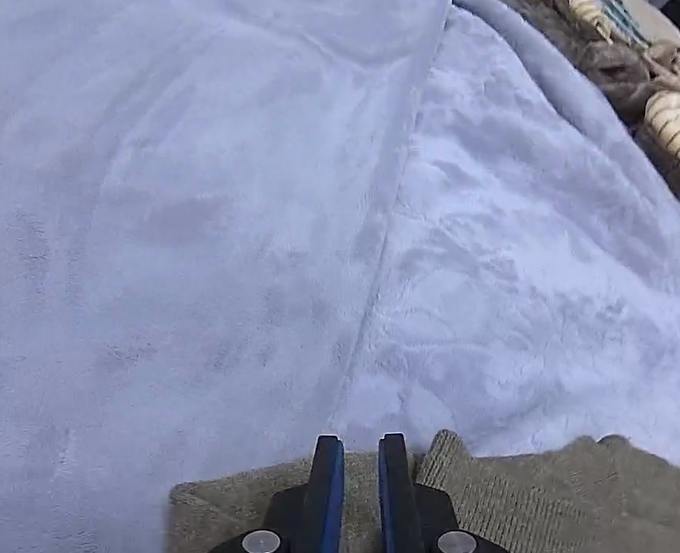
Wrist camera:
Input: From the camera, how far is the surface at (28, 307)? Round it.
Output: 0.15 m
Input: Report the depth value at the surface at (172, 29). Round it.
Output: 0.25 m
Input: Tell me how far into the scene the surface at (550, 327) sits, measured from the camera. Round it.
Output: 0.24 m
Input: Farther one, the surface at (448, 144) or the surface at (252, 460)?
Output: the surface at (448, 144)
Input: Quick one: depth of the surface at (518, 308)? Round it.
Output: 0.23 m
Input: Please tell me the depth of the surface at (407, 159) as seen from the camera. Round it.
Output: 0.28 m
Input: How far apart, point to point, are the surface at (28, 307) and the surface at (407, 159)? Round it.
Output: 0.22 m
